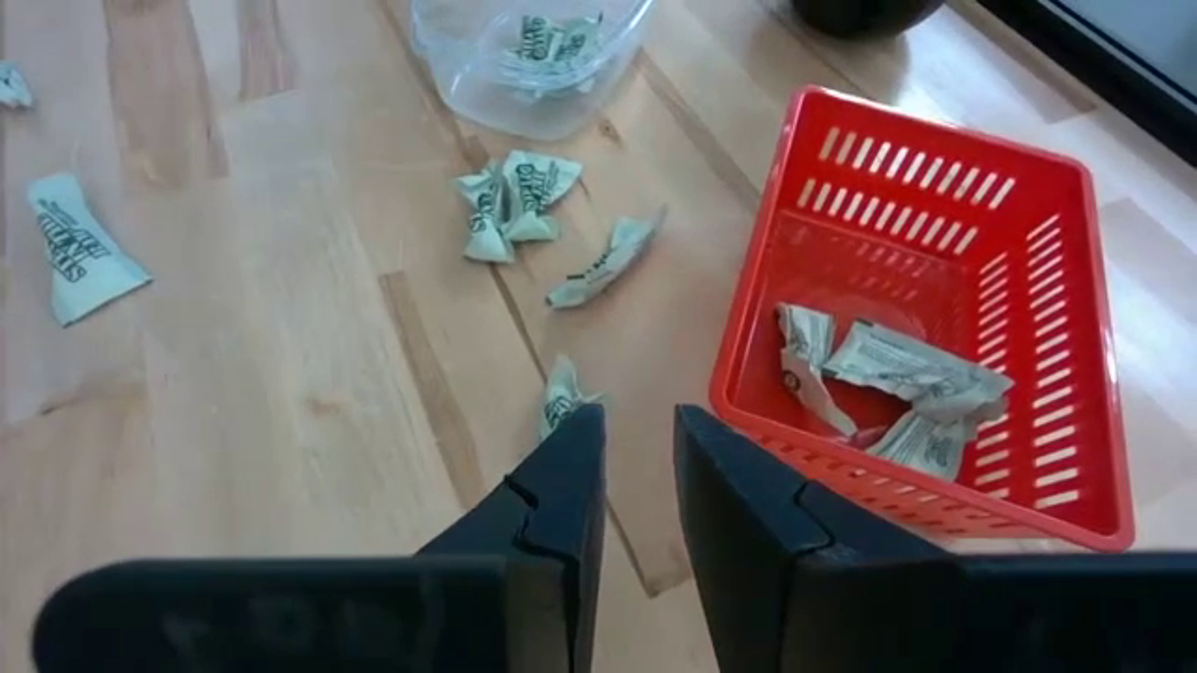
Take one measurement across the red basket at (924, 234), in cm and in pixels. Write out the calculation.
True size ≈ 11.2 cm
Edge pixels: (741, 273), (1113, 378)
Size in pixels = √((1113 − 741)² + (378 − 273)²) = 387 px
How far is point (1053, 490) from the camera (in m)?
0.18
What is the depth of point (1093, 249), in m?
0.20
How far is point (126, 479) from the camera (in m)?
0.20
